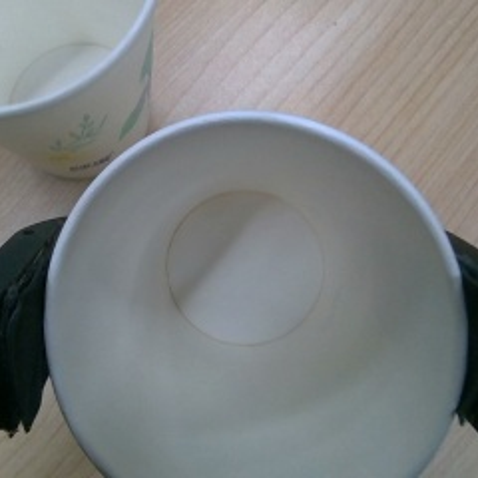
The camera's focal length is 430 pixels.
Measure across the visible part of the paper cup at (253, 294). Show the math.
Actual size ≈ 7.1 cm
Edge pixels: (48, 294), (461, 294)
Apparent size = 461 - 48 = 413 px
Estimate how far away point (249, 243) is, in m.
0.13
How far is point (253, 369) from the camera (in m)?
0.11
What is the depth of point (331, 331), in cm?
10.3
